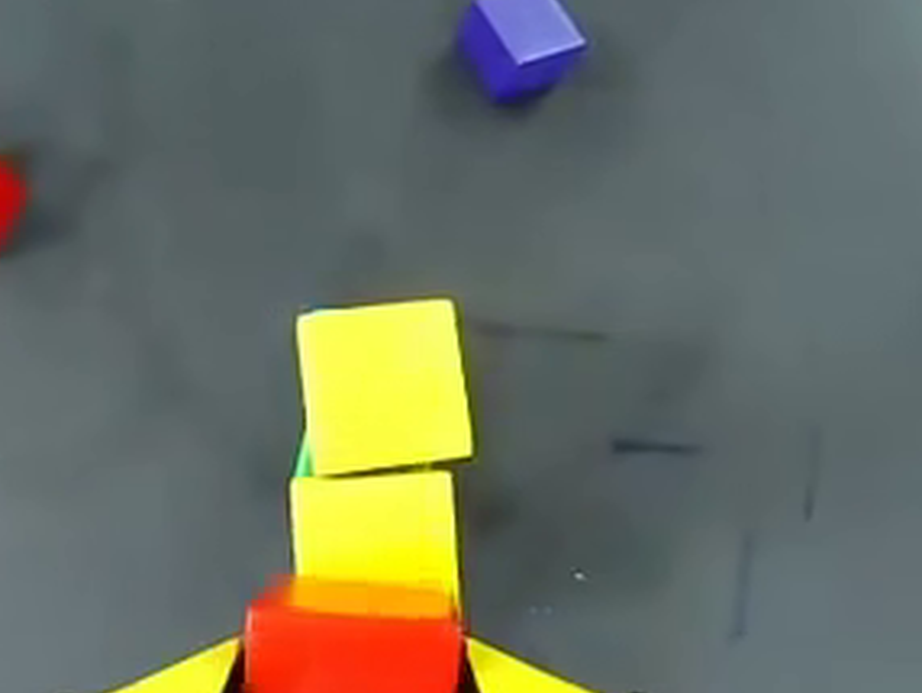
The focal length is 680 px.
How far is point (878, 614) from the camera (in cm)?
23.0
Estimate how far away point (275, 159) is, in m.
0.216
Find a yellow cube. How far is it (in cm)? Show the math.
Pixel: (388, 401)
Opposite edges: (303, 395), (463, 379)
Apparent size = √((463 − 303)² + (395 − 379)²) = 161 px
Physical size ≈ 3.0 cm
Distance = focal length × physical size / apparent size = 680 × 3.0 / 161 = 12.7 cm
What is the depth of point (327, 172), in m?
0.218
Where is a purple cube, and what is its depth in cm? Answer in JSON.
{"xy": [517, 40], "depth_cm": 19.7}
